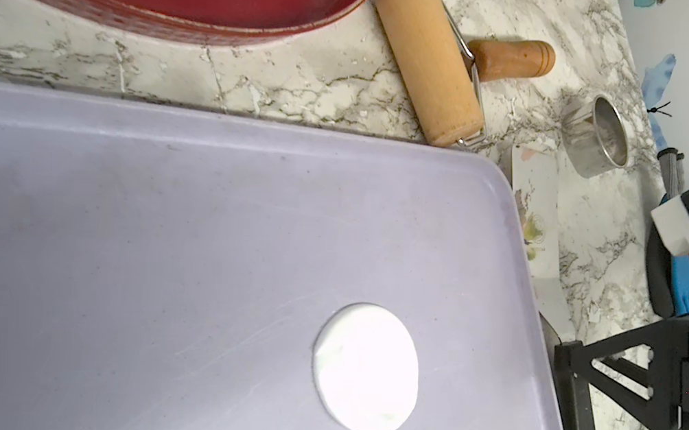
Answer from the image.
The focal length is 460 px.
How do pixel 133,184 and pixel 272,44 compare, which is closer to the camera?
Pixel 133,184

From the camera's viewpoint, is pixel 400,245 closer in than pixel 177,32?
Nope

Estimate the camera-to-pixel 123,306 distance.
195 mm

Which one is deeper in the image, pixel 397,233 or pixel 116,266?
Pixel 397,233

